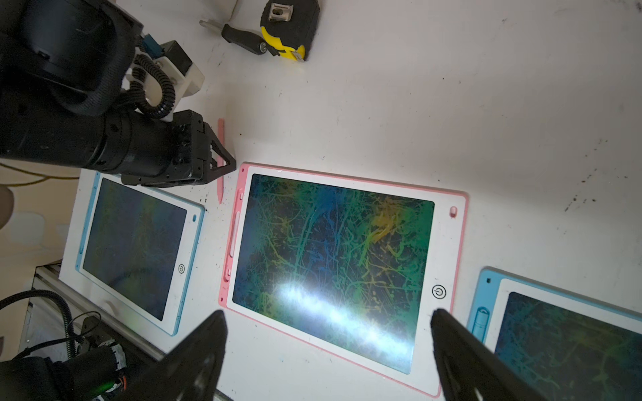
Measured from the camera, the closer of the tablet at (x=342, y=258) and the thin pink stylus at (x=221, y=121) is the tablet.
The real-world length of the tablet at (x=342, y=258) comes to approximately 280 millimeters.
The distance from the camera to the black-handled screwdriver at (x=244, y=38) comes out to 311 millimeters.
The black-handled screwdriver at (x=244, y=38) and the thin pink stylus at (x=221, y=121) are 111 millimeters apart.
